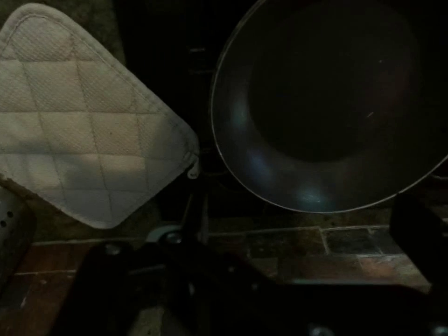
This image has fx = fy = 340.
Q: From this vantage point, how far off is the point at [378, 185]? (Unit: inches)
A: 11.7 inches
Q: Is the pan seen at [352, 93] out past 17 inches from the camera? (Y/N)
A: N
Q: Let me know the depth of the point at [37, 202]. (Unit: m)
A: 0.422 meters
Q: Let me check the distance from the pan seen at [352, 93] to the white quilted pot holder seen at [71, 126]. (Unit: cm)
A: 27.0 centimeters
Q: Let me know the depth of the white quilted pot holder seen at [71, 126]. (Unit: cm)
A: 35.1 centimeters
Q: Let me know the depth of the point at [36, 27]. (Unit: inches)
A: 11.7 inches
